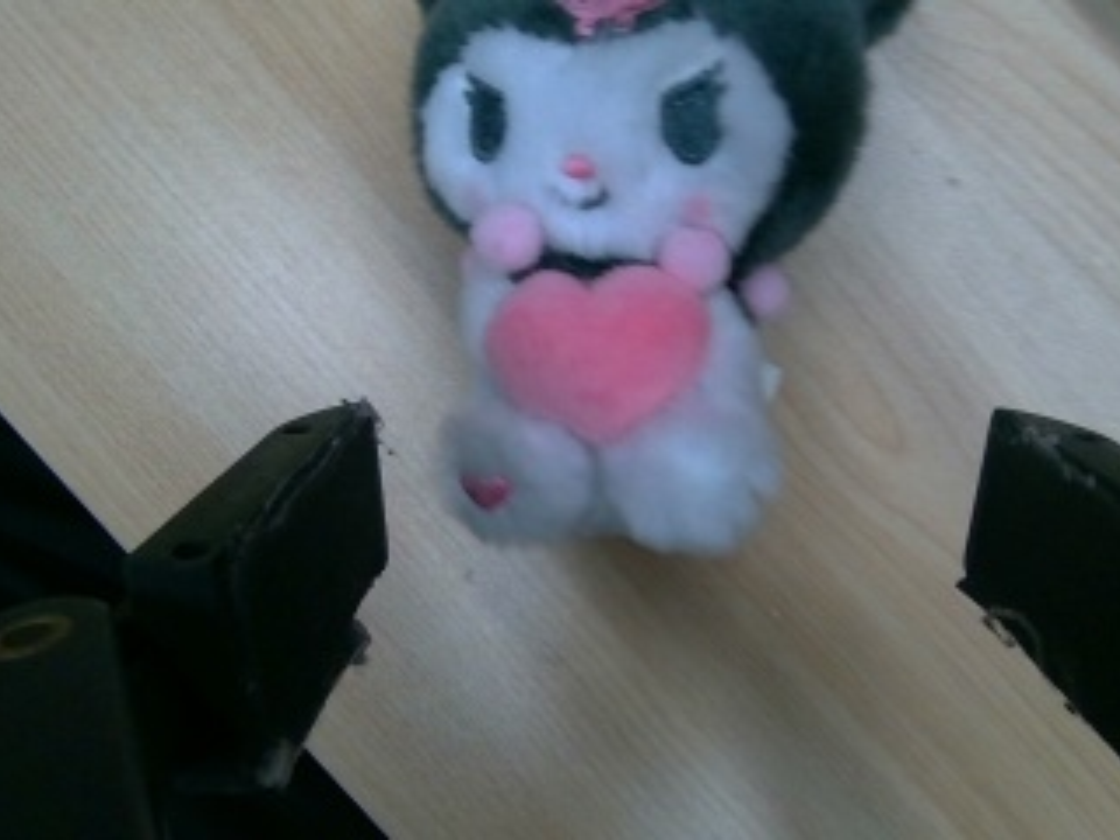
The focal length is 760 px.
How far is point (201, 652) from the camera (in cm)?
6.7
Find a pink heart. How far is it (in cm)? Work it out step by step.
Location: (600, 341)
Opposite edges: (508, 298), (686, 387)
Span in the image = sqrt((686 - 508)^2 + (387 - 298)^2) = 199 px
Actual span: about 2.8 cm
Distance from the camera = focal length * actual span / span in the image = 760 * 2.8 / 199 = 10.7 cm
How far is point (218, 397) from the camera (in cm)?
15.6
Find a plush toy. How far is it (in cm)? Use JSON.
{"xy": [642, 127], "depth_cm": 10.6}
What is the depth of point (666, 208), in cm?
10.8
